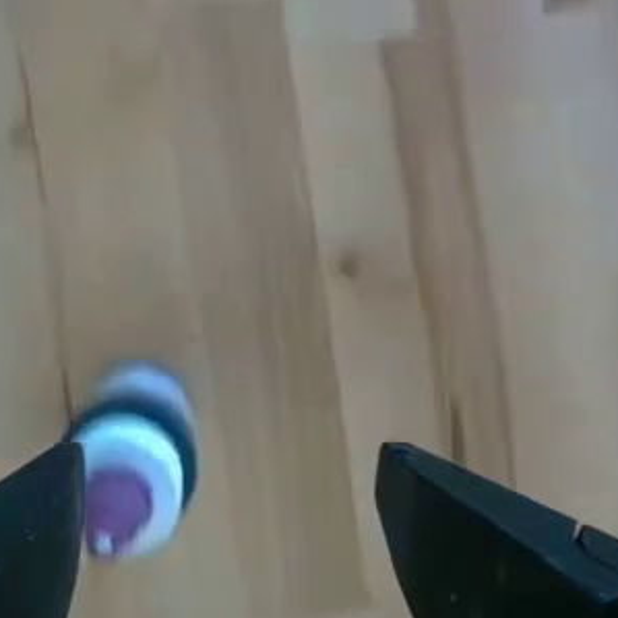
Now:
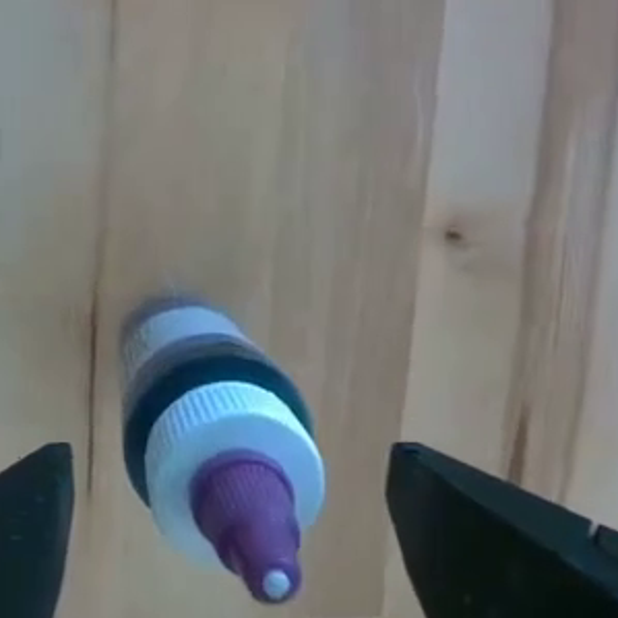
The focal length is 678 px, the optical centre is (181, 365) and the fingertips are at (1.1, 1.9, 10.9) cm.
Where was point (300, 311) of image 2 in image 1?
[233, 355]
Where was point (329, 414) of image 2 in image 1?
[279, 436]
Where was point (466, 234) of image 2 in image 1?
[360, 266]
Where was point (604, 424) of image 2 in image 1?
[533, 409]
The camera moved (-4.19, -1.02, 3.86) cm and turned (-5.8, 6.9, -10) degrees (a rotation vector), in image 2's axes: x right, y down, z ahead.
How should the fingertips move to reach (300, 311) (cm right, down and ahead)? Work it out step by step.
In image 1: (233, 355)
Lens distortion: small
With the camera's turn undone = (233, 355) rotated by (5.8, -6.9, 10) degrees = (159, 288)
Disparity in x = 159 - 300 = -141 px
Pixels from centre = 159 - 181 = -22 px
Depth = (focal length * move right - pixels from centre * move ahead) / disparity = (678 * (-4.19) - (-22) * 3.86) / (-141) = (-2840.82 - (-84.92)) / (-141) = -2755.9 / (-141) = 19.5 cm
Right of the camera = (x - centre x) * depth / focal length = (300 - 181) * 19.5 / 678 = 3.4 cm
Down from the camera = (y - centre y) * depth / focal length = (311 - 365) * 19.5 / 678 = -1.6 cm
From the fingertips = (right, down, depth) - fingertips = (3.4, -1.6, 19.5) - (1.1, 1.9, 10.9) = (2.3, -3.5, 8.6) cm
Between the fingers? no
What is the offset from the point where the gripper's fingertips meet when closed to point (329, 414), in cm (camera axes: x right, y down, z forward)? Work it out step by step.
In image 1: (279, 436)
Lens distortion: small
With the camera's turn undone = (279, 436) rotated by (5.8, -6.9, 10) degrees = (189, 376)
Disparity in x = 189 - 329 = -140 px
Pixels from centre = 189 - 181 = 8 px
Depth = (focal length * move right - pixels from centre * move ahead) / disparity = (678 * (-4.19) - 8 * 3.86) / (-140) = (-2840.82 - 30.88) / (-140) = -2871.7 / (-140) = 20.5 cm
Right of the camera = (x - centre x) * depth / focal length = (329 - 181) * 20.5 / 678 = 4.5 cm
Down from the camera = (y - centre y) * depth / focal length = (414 - 365) * 20.5 / 678 = 1.5 cm
From the fingertips = (right, down, depth) - fingertips = (4.5, 1.5, 20.5) - (1.1, 1.9, 10.9) = (3.4, -0.4, 9.6) cm
Between the fingers? no
